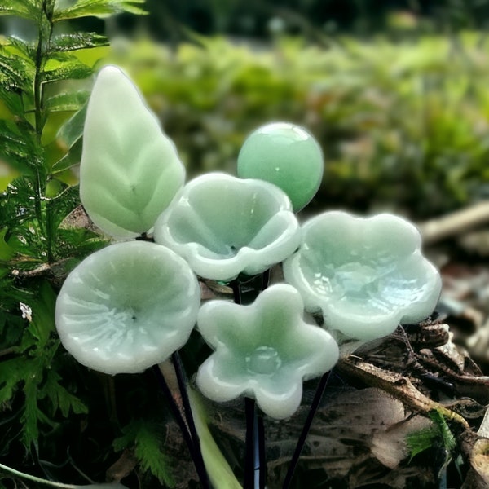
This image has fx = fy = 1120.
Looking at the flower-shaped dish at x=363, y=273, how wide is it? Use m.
approximately 0.022m
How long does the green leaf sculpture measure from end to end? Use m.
approximately 0.024m
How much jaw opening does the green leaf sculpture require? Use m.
approximately 0.013m
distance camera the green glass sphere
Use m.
approximately 0.168m
